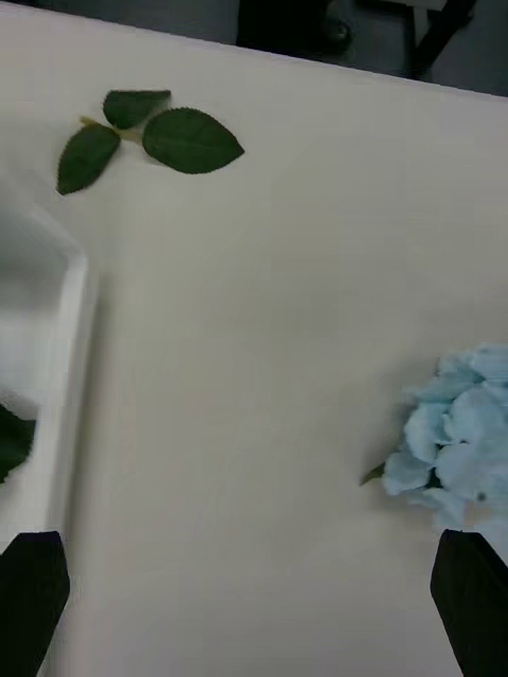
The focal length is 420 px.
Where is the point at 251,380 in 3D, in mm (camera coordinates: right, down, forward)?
(0, 29, 288)

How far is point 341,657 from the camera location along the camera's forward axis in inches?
10.52

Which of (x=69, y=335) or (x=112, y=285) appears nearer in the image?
(x=69, y=335)

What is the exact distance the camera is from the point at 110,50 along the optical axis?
0.313m

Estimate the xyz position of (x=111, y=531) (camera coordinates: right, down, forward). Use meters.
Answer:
(-0.087, 0.120, 0.256)

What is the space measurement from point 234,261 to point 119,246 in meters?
0.081

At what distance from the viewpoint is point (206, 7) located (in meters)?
1.128

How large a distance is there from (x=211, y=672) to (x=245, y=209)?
12.12 inches

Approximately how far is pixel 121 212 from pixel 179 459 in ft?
0.578

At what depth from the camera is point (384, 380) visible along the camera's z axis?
0.305 metres

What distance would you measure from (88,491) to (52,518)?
0.038 m

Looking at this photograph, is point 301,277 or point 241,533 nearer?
point 241,533

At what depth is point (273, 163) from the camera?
320 mm

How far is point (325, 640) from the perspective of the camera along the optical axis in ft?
0.877

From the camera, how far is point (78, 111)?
0.299 m

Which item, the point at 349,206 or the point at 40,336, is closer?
the point at 40,336

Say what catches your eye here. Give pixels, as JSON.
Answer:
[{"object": "blue bloom", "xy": [460, 444]}]

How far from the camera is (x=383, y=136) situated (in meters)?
0.342
